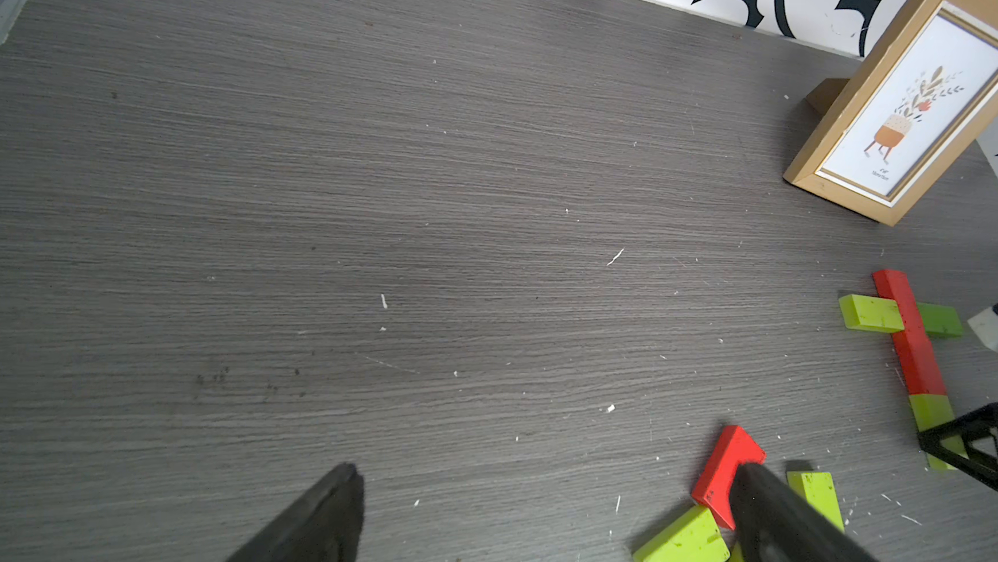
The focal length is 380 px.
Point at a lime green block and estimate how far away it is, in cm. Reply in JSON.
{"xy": [677, 559], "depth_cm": 24.4}
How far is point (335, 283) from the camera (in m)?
0.261
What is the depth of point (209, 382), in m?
0.221
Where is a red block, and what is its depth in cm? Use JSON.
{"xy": [735, 449], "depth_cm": 28.2}
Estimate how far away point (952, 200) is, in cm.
52.3
